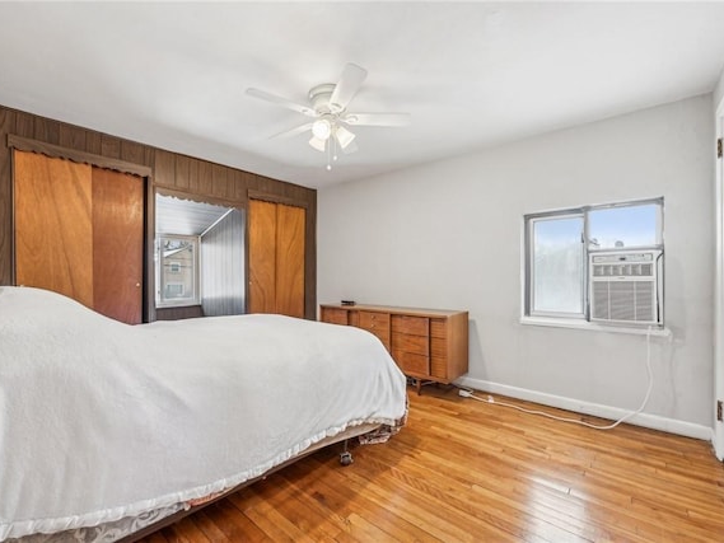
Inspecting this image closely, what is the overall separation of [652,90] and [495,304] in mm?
1911

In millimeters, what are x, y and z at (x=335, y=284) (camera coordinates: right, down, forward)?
(-375, 172, 4677)

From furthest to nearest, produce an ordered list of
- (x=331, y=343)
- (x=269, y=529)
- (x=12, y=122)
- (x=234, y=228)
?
(x=234, y=228), (x=12, y=122), (x=331, y=343), (x=269, y=529)

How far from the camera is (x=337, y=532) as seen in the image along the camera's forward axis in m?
1.50

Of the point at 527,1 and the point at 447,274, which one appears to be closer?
the point at 527,1

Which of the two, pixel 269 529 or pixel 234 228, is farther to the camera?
pixel 234 228

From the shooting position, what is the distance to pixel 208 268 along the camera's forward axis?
5.18m

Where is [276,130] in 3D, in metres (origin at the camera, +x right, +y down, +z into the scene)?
(-0.74, -1.21, 2.91)

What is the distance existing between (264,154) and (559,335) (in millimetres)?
3230

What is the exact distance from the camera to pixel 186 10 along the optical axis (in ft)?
5.14

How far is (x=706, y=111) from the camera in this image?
2396 millimetres

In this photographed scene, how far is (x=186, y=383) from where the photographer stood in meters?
1.34

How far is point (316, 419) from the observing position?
1772 millimetres

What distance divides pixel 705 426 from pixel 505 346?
4.39 ft

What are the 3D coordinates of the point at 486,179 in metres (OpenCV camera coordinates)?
(1.19, -0.88, 3.35)

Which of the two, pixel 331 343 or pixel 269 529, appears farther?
pixel 331 343

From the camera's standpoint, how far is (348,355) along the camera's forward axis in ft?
6.62

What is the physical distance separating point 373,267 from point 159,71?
2.85 metres

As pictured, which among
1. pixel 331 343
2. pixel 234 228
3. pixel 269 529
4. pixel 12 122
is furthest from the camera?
pixel 234 228

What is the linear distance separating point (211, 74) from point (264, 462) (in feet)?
7.17

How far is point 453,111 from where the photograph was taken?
101 inches

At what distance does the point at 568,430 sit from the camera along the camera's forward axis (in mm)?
2552

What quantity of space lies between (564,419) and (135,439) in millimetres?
2899
